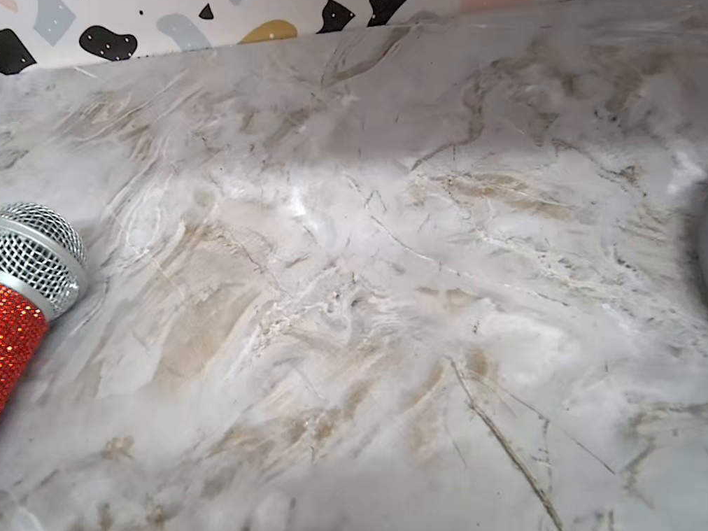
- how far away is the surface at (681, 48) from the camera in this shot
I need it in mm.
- I'd say 349 mm.
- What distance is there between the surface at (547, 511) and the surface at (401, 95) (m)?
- My estimate is 0.255 m.
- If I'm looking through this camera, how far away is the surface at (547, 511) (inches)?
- I'd estimate 6.2 in.
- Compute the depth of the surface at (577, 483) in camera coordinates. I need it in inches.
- Looks like 6.4 in.
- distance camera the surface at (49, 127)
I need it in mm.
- The depth is 337 mm.
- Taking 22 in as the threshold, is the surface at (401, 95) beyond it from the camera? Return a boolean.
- false
